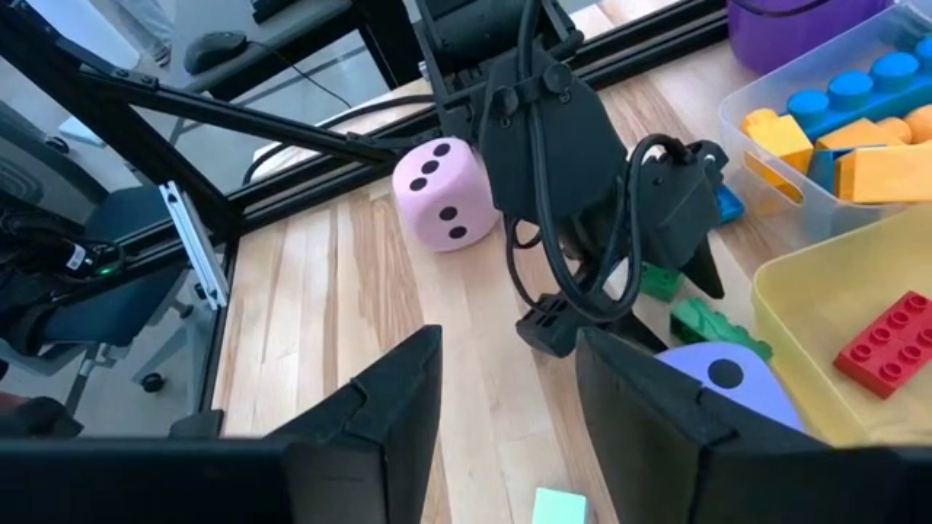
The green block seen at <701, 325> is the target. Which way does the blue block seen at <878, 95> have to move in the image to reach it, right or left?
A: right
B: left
B: left
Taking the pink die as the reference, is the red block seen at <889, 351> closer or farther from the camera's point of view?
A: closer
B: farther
A: closer
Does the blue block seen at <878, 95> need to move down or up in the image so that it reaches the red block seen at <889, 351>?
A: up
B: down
B: down
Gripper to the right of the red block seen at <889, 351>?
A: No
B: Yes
A: No
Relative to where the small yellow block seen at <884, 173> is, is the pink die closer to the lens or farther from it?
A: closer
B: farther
B: farther
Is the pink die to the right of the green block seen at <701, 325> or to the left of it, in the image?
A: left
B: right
A: left
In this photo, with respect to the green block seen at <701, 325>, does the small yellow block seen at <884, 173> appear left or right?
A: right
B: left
A: right
